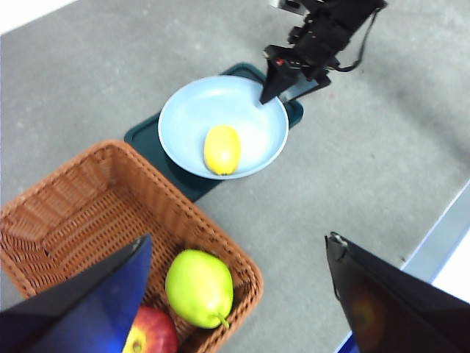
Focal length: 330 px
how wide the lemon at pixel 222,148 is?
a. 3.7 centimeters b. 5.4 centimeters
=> b
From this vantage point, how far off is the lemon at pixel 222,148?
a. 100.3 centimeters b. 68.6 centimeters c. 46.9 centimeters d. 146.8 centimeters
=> c
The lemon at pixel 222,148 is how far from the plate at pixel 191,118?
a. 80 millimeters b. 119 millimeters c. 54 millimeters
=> b
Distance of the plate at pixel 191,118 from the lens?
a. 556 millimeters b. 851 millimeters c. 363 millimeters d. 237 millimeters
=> a
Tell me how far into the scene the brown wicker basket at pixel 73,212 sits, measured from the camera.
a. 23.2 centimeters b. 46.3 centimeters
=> b
